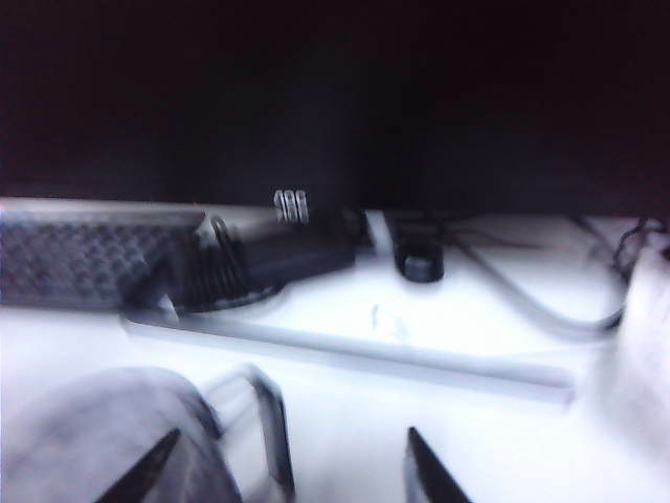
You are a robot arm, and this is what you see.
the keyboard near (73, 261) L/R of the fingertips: Left
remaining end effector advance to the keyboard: 11.3 inches
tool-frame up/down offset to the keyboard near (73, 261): Down 5.8 inches
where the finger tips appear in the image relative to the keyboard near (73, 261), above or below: Below
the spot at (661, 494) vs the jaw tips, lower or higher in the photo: Lower
